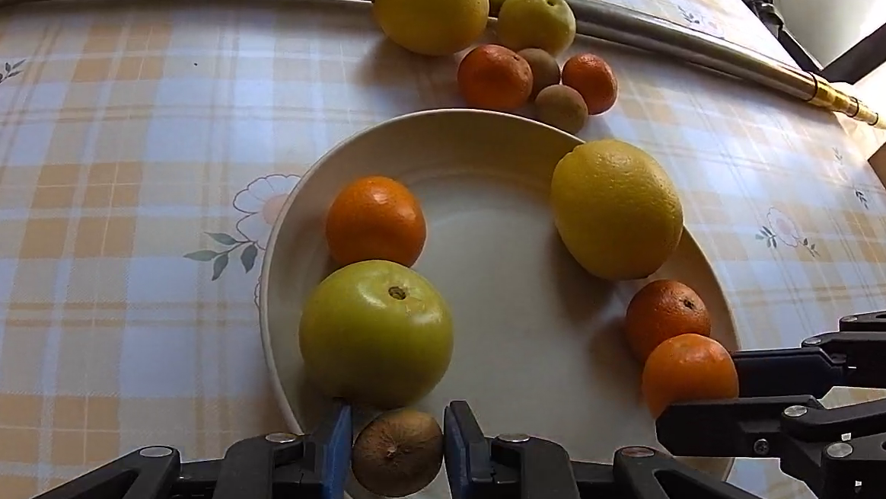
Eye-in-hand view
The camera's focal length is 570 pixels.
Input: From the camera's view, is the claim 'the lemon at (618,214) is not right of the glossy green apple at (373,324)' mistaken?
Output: yes
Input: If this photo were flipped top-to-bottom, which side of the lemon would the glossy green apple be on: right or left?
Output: left
